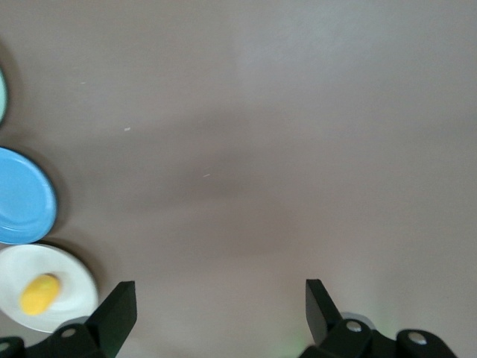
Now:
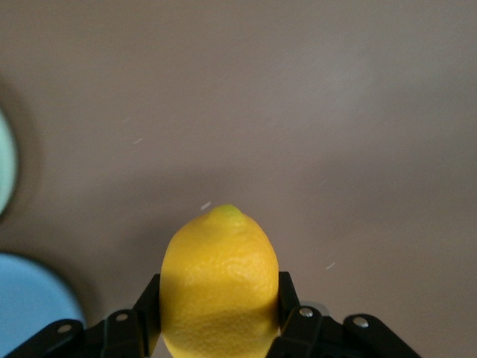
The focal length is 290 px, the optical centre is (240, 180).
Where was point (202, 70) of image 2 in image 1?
[122, 37]
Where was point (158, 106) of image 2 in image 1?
[95, 59]
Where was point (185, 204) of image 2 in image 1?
[114, 127]
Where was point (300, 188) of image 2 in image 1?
[187, 123]
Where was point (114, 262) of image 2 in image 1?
[72, 159]
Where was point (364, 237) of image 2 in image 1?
[228, 160]
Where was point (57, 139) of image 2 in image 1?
[31, 76]
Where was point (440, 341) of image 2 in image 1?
[277, 232]
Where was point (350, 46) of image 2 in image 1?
[221, 28]
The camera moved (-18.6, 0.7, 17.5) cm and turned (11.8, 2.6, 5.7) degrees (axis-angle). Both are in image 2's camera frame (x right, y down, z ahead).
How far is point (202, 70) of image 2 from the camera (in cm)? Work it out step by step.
Match in image 1: (122, 37)
Lens distortion: small
Without the rotation = (122, 37) rotated by (-11.8, -2.6, -5.7) degrees = (105, 115)
Parallax in x = 105 - 202 = -97 px
Pixels from centre = 105 - 240 = -135 px
Depth = (focal length * move right - pixels from centre * move ahead) / parallax = (290 * (-18.6) - (-135) * 17.5) / (-97) = (-5394 - (-2362.5)) / (-97) = -3031.5 / (-97) = 31.3 cm
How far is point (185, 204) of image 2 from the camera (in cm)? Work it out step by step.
Match in image 1: (114, 127)
Lens distortion: small
Without the rotation = (114, 127) rotated by (-11.8, -2.6, -5.7) degrees = (98, 200)
Parallax in x = 98 - 185 = -87 px
Pixels from centre = 98 - 240 = -142 px
Depth = (focal length * move right - pixels from centre * move ahead) / parallax = (290 * (-18.6) - (-142) * 17.5) / (-87) = (-5394 - (-2485)) / (-87) = -2909 / (-87) = 33.4 cm
